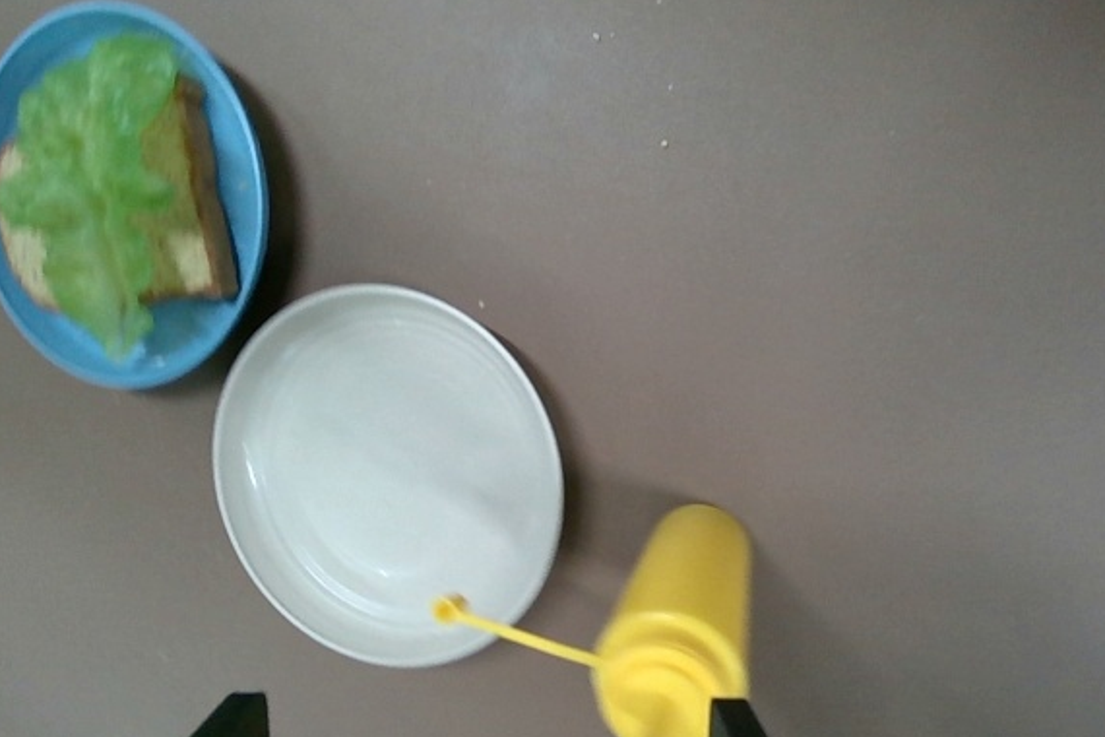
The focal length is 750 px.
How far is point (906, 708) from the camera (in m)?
0.350
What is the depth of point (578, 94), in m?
0.345
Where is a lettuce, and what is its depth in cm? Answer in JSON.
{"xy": [82, 191], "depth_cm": 38.7}
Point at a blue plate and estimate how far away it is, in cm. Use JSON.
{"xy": [189, 326], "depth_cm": 41.7}
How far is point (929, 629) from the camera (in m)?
0.341
